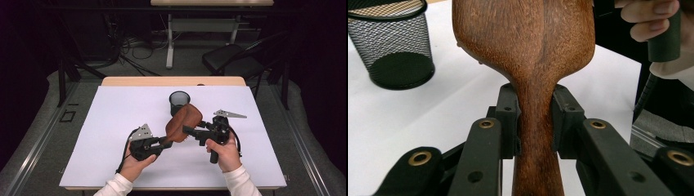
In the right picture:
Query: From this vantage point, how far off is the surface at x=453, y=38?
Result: 13.8 inches.
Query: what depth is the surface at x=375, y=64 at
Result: 8.4 inches.
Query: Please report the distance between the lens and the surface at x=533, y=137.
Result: 3.1 inches.
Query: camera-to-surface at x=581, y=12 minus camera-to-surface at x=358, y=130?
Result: -4.0 inches.
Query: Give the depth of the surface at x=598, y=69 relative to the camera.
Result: 14.9 inches.
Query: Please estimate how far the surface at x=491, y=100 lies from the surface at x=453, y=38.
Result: 7.0 inches.
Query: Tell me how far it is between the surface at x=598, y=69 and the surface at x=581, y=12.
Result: 12.7 inches.
